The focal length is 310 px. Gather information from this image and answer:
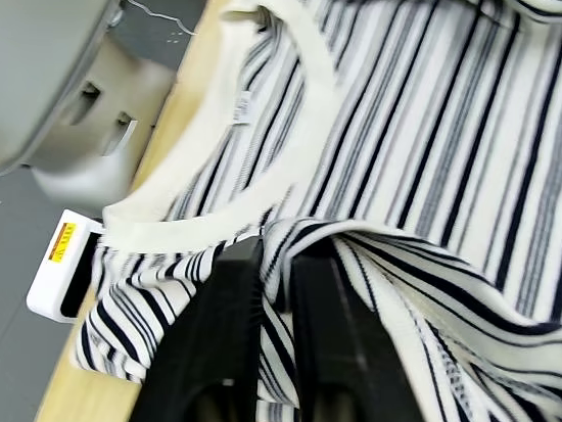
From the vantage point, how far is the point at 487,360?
9.5 cm

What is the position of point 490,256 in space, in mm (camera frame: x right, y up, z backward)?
(72, -16, -106)

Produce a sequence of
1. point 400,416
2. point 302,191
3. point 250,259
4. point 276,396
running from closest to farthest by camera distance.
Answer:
point 400,416 → point 250,259 → point 276,396 → point 302,191

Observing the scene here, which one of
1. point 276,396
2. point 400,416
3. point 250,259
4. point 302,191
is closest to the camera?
point 400,416

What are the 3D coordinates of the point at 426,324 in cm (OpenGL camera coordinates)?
(4.8, -3.8, -10.1)

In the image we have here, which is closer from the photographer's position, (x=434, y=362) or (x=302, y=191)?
(x=434, y=362)

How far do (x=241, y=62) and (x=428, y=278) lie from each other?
16.4 centimetres

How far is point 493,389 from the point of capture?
0.305 ft

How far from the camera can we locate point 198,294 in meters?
0.068

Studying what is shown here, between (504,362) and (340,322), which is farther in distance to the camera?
(504,362)

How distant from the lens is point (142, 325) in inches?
5.08

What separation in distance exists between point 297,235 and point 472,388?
0.072m

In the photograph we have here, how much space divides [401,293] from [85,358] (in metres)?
0.140

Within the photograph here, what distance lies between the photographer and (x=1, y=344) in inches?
39.95

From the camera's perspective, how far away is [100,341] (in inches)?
5.25

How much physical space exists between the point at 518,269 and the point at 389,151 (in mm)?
64

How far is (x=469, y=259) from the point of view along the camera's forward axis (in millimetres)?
107

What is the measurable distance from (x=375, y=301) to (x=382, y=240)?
20 mm

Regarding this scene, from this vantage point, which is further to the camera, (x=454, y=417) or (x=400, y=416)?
(x=454, y=417)

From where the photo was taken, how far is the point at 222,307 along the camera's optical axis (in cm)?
6.3

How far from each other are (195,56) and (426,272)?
0.647 ft

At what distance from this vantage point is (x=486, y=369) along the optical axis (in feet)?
0.311

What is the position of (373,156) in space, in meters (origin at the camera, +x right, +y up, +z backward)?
(0.040, 0.024, -0.137)
